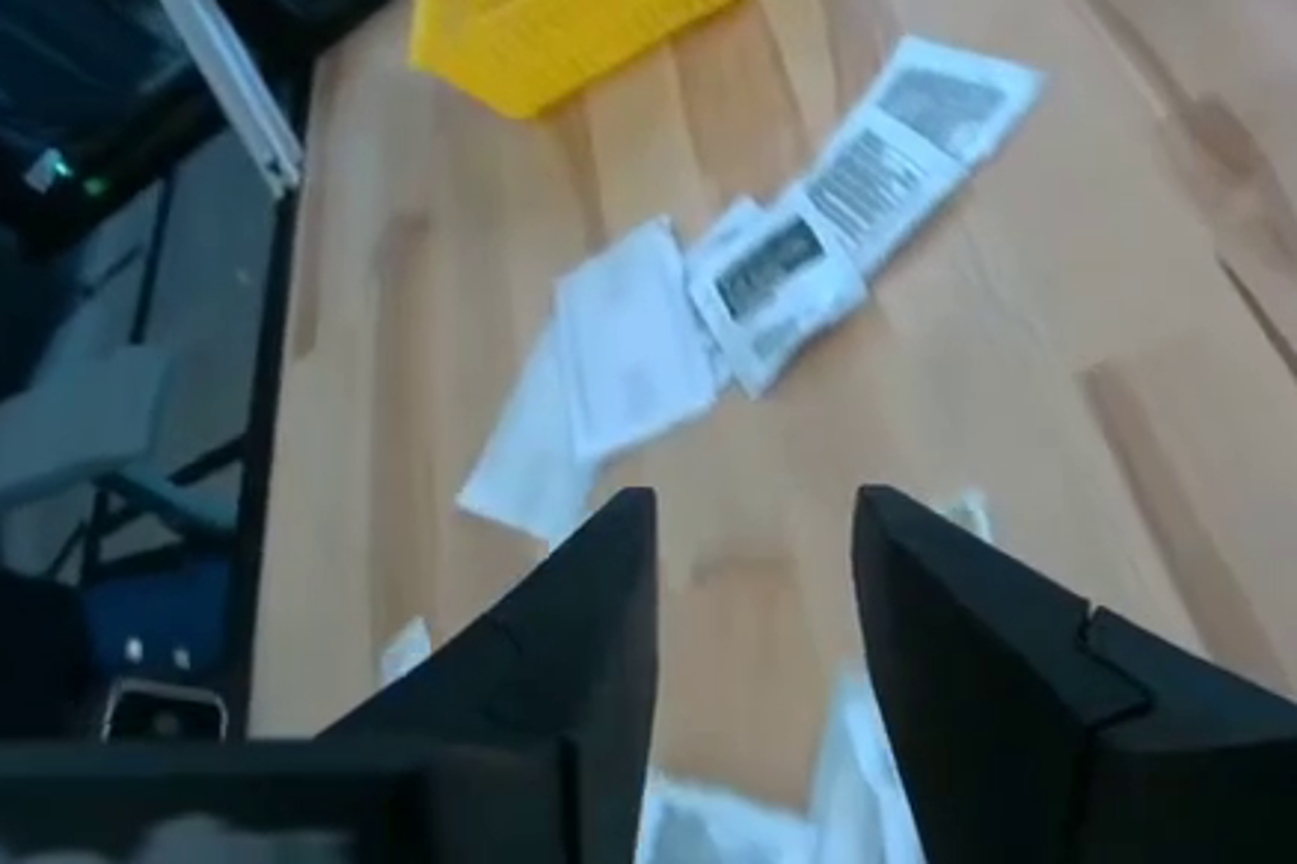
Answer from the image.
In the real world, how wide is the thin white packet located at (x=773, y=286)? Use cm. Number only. 4.9
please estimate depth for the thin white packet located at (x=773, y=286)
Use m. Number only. 0.311
